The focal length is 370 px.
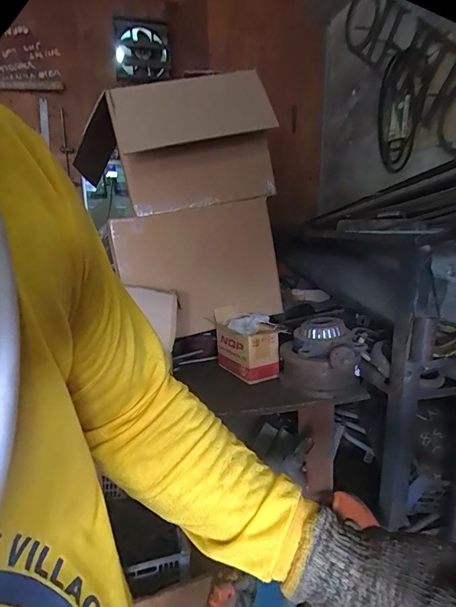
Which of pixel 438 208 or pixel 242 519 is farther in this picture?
pixel 438 208

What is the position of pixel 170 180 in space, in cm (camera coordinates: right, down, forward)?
(-19.6, -42.1, 127.6)

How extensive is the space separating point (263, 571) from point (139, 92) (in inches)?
49.11

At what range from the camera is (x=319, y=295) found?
65.85 inches

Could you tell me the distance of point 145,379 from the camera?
0.32 m

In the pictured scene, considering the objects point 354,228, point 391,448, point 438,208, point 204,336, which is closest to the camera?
point 438,208

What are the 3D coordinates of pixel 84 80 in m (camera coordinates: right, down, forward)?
(-0.605, -0.939, 1.577)

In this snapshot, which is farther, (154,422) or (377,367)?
(377,367)

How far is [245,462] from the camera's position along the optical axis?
322mm

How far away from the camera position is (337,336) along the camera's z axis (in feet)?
3.34

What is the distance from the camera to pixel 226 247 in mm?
1405

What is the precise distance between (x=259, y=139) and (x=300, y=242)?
0.39 metres

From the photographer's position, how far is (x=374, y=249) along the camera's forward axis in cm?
113.3

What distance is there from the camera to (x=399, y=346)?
0.94 meters

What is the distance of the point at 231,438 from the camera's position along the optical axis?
0.34 meters

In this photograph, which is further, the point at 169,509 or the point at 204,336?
the point at 204,336

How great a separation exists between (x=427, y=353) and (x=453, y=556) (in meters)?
0.68

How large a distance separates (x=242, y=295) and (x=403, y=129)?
0.84m

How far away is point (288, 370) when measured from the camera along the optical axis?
107.4cm

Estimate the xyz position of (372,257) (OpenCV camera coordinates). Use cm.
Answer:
(46.2, -14.8, 120.0)

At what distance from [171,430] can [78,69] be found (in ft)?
5.71

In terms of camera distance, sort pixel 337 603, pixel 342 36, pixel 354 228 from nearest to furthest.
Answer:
1. pixel 337 603
2. pixel 354 228
3. pixel 342 36

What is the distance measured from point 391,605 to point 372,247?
1006 mm
